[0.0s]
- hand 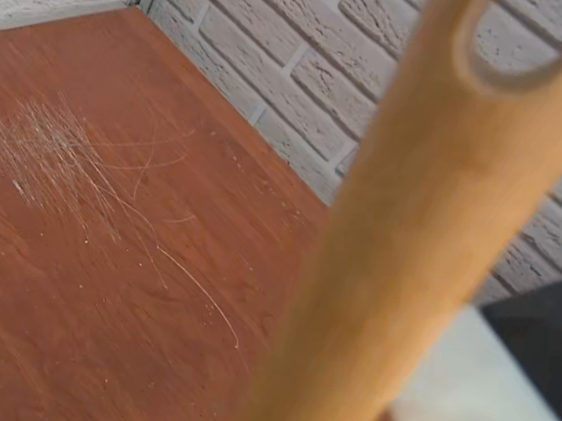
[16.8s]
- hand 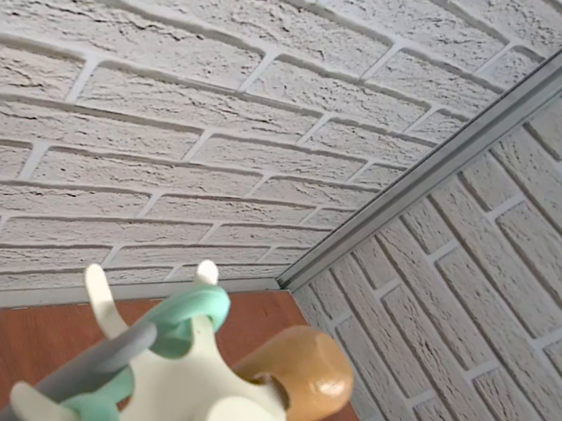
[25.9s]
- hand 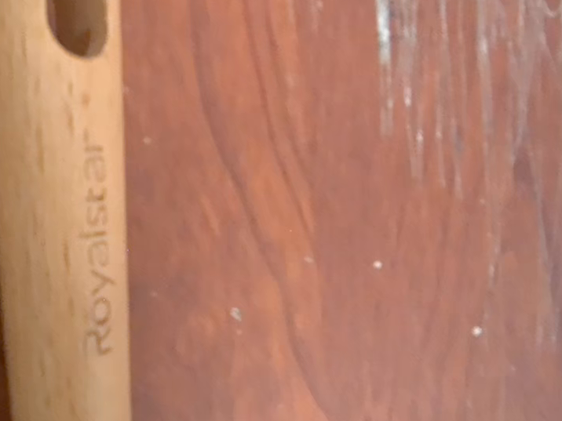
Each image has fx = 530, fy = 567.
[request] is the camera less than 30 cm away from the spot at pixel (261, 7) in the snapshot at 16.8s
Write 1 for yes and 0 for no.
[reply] 0
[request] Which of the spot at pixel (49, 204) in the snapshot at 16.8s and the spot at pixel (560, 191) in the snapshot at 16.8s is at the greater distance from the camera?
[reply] the spot at pixel (560, 191) in the snapshot at 16.8s
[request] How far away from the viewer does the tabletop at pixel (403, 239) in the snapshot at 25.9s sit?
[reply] 15 cm
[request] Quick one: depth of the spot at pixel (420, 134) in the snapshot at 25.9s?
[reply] 16 cm
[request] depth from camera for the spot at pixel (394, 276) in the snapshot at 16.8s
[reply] 88 cm
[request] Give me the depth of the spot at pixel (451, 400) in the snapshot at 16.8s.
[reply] 84 cm
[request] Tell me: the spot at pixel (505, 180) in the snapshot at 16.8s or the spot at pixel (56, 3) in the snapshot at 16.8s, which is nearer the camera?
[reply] the spot at pixel (56, 3) in the snapshot at 16.8s
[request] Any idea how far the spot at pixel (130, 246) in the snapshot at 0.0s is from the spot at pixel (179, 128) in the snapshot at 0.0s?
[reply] 19 cm
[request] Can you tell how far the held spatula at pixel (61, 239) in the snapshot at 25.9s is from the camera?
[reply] 7 cm
